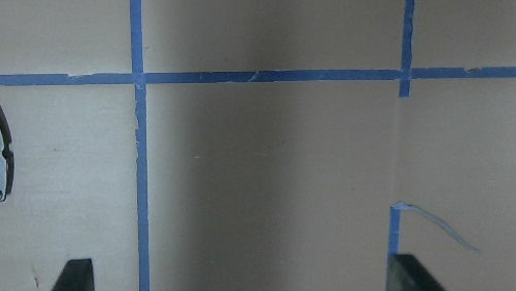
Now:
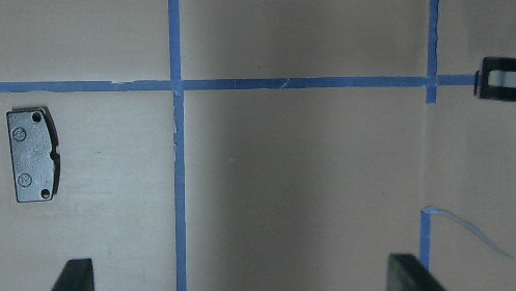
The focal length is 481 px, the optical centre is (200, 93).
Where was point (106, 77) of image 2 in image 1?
[62, 70]
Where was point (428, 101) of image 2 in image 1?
[401, 95]
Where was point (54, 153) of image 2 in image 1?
[7, 151]
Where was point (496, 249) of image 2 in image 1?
[465, 245]
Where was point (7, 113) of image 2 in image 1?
out of view
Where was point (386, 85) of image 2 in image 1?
[358, 79]
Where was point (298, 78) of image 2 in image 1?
[267, 71]
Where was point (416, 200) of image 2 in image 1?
[387, 196]
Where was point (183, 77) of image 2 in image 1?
[145, 70]
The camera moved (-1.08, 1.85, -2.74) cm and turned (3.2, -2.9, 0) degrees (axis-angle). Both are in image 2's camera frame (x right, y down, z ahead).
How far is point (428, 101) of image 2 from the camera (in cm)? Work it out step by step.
Same point in image 1: (401, 95)
Lens distortion: small
Corrected for the turn = (401, 95) rotated by (-3.2, 2.9, 0) degrees = (431, 122)
Disparity in y = 122 − 101 = 21 px
Pixels from centre = 122 − 93 = 29 px
Depth = (focal length × move down − pixels from centre × move ahead) ÷ disparity = (481 × 1.85 − 29 × (-2.74)) ÷ 21 = (889.85 − (-79.46)) ÷ 21 = 969.31 ÷ 21 = 46.2 cm
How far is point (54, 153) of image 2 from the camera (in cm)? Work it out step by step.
Same point in image 1: (7, 151)
Lens distortion: small
Corrected for the turn = (7, 151) rotated by (-3.2, 2.9, 0) degrees = (33, 177)
Disparity in y = 177 − 153 = 24 px
Pixels from centre = 177 − 93 = 84 px
Depth = (focal length × move down − pixels from centre × move ahead) ÷ disparity = (481 × 1.85 − 84 × (-2.74)) ÷ 24 = (889.85 − (-230.16)) ÷ 24 = 1120.01 ÷ 24 = 46.7 cm
